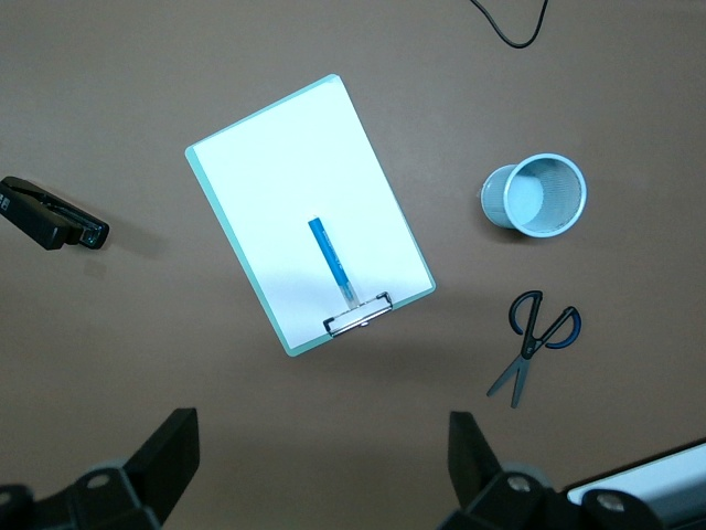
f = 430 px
Q: Estimate how far from the lens point column 257, row 213 is.
A: 56 centimetres
Q: What distance separates the table at column 319, row 473 from the camera? If something is missing from the image, reply "N/A".
A: 60 centimetres
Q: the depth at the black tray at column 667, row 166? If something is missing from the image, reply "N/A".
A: N/A
Q: From where this photo was taken, how far away is point column 354, row 395?
A: 59 centimetres
